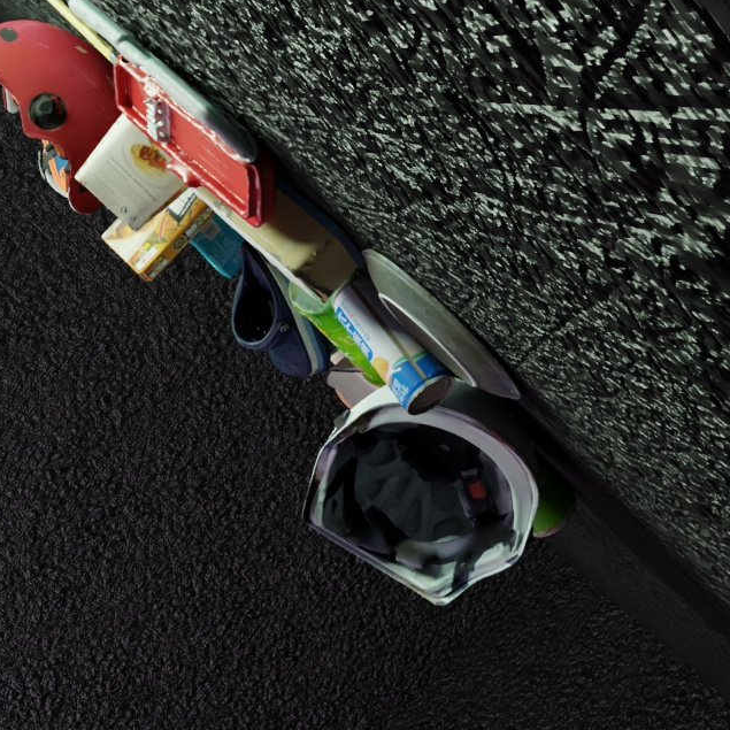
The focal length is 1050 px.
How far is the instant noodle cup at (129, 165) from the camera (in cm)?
104.0
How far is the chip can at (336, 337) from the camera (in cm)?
112.4
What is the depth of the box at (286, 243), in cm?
93.8
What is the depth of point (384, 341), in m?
0.944
